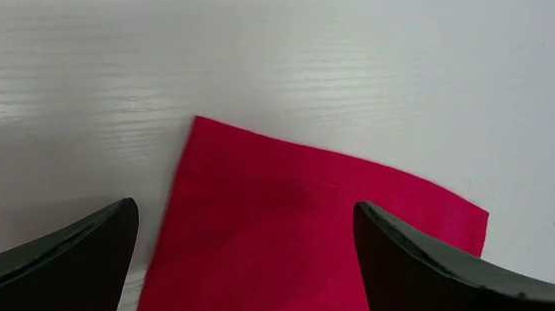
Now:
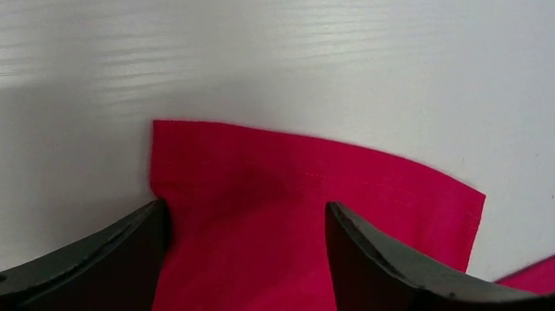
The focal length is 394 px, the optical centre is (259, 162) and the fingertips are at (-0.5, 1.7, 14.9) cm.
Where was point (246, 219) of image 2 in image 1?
[269, 225]
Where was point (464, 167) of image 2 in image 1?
[469, 189]
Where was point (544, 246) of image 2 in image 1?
[548, 272]
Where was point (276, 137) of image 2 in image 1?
[298, 148]
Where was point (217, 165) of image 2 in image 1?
[245, 172]
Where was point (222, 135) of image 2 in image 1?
[251, 144]
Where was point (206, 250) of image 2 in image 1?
[232, 253]
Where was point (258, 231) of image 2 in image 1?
[280, 237]
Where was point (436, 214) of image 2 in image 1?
[445, 229]
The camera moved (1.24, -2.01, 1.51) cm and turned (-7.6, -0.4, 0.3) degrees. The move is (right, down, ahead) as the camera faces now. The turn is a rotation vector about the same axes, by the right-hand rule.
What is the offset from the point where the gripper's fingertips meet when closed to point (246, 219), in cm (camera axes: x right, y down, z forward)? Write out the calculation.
Match in image 1: (269, 225)
Lens distortion: small
Corrected for the turn = (269, 225) rotated by (7.6, 0.4, -0.3) degrees = (272, 172)
Shift in y = 172 - 219 = -47 px
Pixels from centre = 172 - 162 = 10 px
Depth = (focal length * move down - pixels from centre * move ahead) / shift = (394 * (-2.01) - 10 * 1.51) / (-47) = (-791.94 - 15.1) / (-47) = -807.04 / (-47) = 17.2 cm
Right of the camera = (x - centre x) * depth / focal length = (246 - 259) * 17.2 / 394 = -0.6 cm
Down from the camera = (y - centre y) * depth / focal length = (219 - 162) * 17.2 / 394 = 2.5 cm
From the fingertips = (right, down, depth) - fingertips = (-0.6, 2.5, 17.2) - (-0.5, 1.7, 14.9) = (-0.1, 0.8, 2.3) cm
Between the fingers? no
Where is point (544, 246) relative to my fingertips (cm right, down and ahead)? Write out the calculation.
Match in image 1: (548, 272)
Lens distortion: small
Corrected for the turn = (548, 272) rotated by (7.6, 0.4, -0.3) degrees = (545, 216)
Shift in y = 216 - 246 = -30 px
Pixels from centre = 216 - 162 = 54 px
Depth = (focal length * move down - pixels from centre * move ahead) / shift = (394 * (-2.01) - 54 * 1.51) / (-30) = (-791.94 - 81.54) / (-30) = -873.48 / (-30) = 29.1 cm
Right of the camera ≈ 21.4 cm
Down from the camera ≈ 6.3 cm
From the fingertips = (right, down, depth) - fingertips = (21.4, 6.3, 29.1) - (-0.5, 1.7, 14.9) = (21.9, 4.6, 14.2) cm
Between the fingers? no
